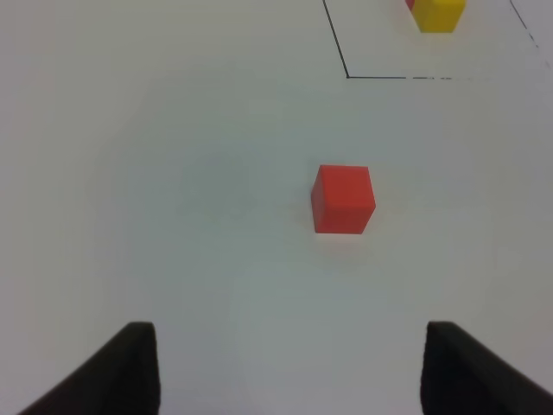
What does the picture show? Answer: A red block sits on a pale surface between two dark gripper fingers and a black-outlined area, with yellow and red pieces at the top edge.
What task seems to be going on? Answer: Probably picking up or sorting blocks
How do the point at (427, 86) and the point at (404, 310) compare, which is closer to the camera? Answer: the point at (404, 310)
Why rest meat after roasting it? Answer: Resting lets the juices settle so the meat stays moist when it's cut.
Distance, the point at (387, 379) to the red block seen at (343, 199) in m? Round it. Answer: approx. 0.13 meters
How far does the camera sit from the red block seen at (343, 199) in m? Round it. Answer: approx. 0.38 meters
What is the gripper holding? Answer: The gripper is open and isn't holding anything.
